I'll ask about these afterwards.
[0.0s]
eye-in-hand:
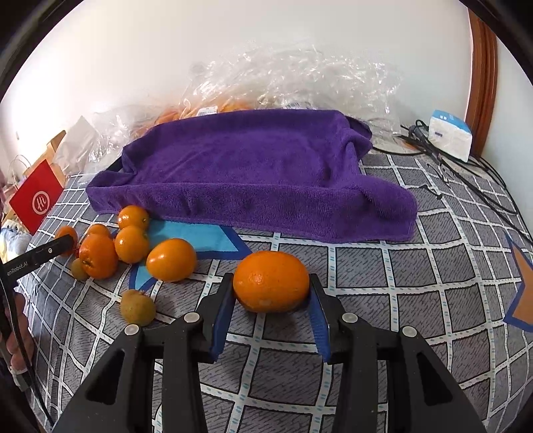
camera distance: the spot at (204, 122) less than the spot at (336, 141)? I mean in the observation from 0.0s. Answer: no
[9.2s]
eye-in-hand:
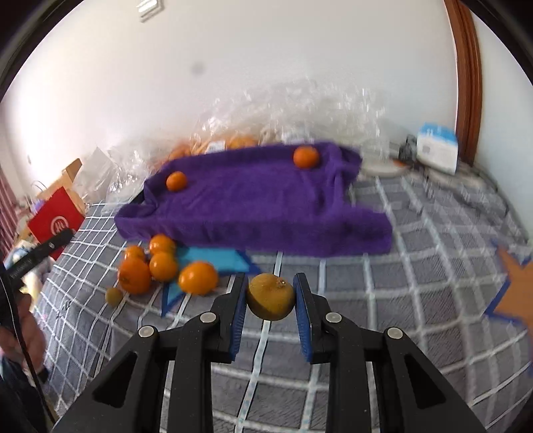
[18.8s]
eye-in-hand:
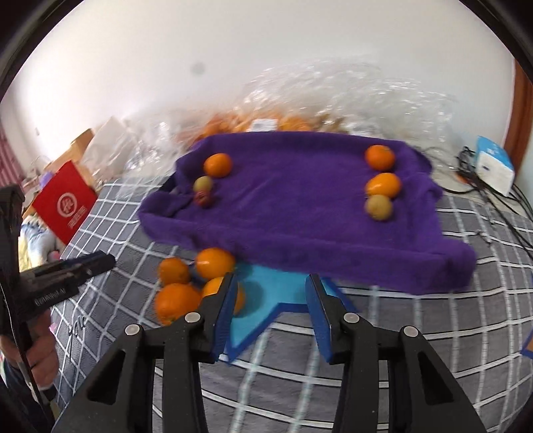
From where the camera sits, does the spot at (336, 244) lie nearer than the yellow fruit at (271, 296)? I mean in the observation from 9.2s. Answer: no
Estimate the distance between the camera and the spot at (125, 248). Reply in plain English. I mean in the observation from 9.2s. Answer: The spot at (125, 248) appears at a camera distance of 260 millimeters.
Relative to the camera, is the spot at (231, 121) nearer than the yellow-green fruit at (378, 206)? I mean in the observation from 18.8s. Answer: no
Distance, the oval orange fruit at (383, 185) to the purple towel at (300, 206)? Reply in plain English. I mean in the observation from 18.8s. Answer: The oval orange fruit at (383, 185) and the purple towel at (300, 206) are 98 millimeters apart.
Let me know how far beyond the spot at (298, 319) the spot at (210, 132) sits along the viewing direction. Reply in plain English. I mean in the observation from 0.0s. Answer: Depth-wise, the spot at (210, 132) exceeds the spot at (298, 319) by 193 millimeters.
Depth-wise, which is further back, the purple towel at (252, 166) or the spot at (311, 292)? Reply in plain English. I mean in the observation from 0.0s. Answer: Seen from the camera, of the purple towel at (252, 166) and the spot at (311, 292) the further one is the purple towel at (252, 166).
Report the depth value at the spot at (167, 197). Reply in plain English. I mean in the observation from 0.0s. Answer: The z-distance from the camera to the spot at (167, 197) is 165 millimeters.
